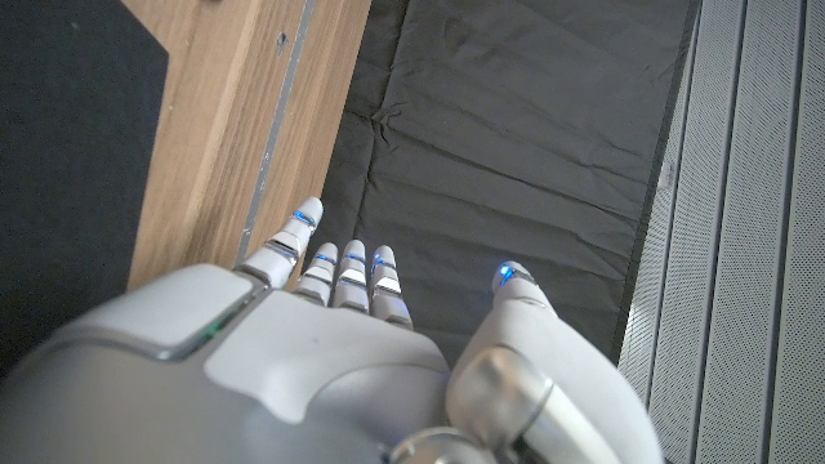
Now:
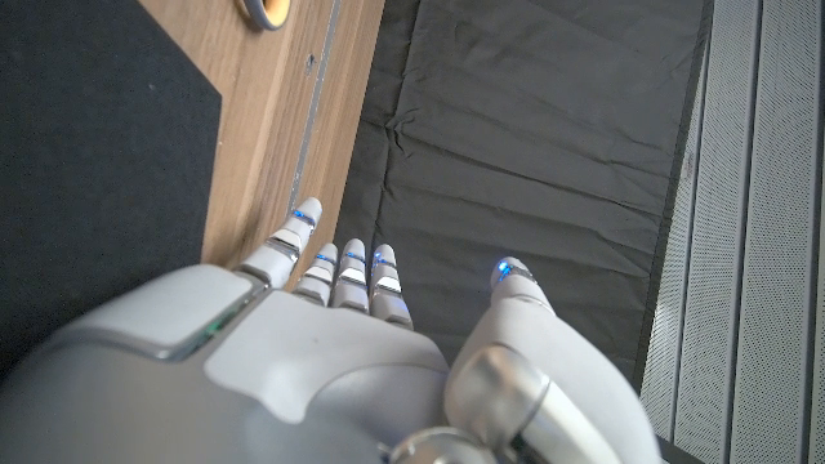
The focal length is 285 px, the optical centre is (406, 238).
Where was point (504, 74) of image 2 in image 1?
[492, 73]
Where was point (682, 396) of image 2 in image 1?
[654, 394]
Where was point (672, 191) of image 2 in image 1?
[649, 197]
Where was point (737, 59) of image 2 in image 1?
[719, 75]
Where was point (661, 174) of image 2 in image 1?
[640, 180]
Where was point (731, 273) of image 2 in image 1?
[705, 278]
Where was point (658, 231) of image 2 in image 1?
[634, 235]
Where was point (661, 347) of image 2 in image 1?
[637, 348]
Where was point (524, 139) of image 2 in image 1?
[509, 139]
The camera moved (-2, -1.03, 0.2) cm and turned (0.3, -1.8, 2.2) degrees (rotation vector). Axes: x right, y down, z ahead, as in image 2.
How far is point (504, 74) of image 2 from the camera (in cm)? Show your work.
Match in image 1: (492, 73)
Lens distortion: small, but non-square pixels can throw off triangulation
Depth by eye ≈ 69.9 cm
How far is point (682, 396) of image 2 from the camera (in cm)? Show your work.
Match in image 1: (654, 394)
Lens distortion: small, but non-square pixels can throw off triangulation
Depth by eye ≈ 128.3 cm
